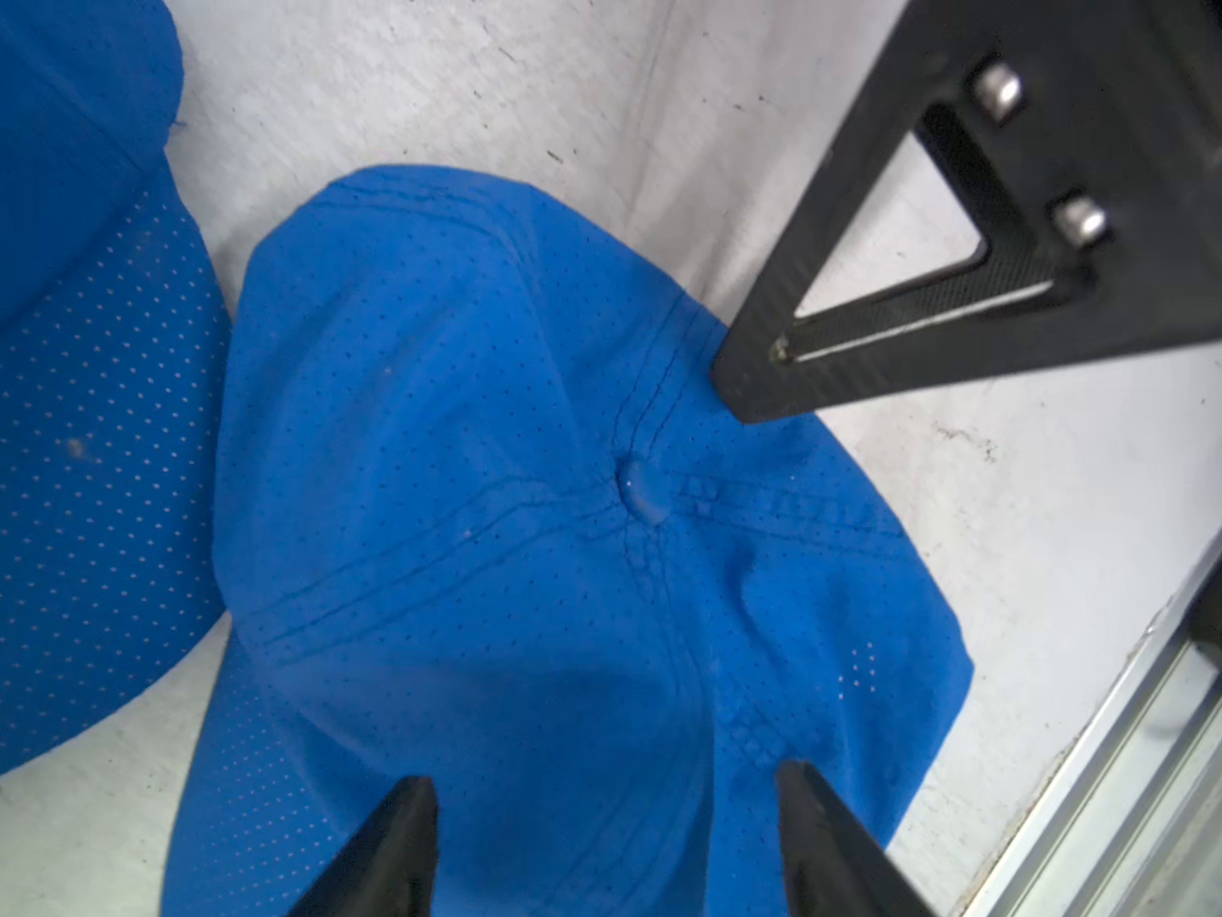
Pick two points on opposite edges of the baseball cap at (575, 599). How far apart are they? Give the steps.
True size ~ 20.6 cm
Edges: (213, 556), (963, 647)
Size in pixels = sqrt((963 - 213)**2 + (647 - 556)**2) = 756 px
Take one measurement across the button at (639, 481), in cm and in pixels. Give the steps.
True size ~ 1.8 cm
Edges: (630, 456), (656, 524)
Size in pixels = sqrt((656 - 630)**2 + (524 - 456)**2) = 73 px
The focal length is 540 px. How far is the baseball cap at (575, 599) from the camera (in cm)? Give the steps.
Distance = focal length * true size / size in pixels = 540 * 20.6 / 756 = 14.7 cm
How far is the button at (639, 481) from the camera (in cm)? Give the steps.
Distance = focal length * true size / size in pixels = 540 * 1.8 / 73 = 13.3 cm
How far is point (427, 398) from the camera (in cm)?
11.8
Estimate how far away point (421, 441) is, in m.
0.117
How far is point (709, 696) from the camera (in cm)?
13.7
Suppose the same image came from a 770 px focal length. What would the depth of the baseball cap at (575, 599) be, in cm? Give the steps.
Distance = focal length * true size / size in pixels = 770 * 20.6 / 756 = 21.0 cm
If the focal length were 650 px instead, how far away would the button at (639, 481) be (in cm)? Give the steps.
Distance = focal length * true size / size in pixels = 650 * 1.8 / 73 = 16.0 cm
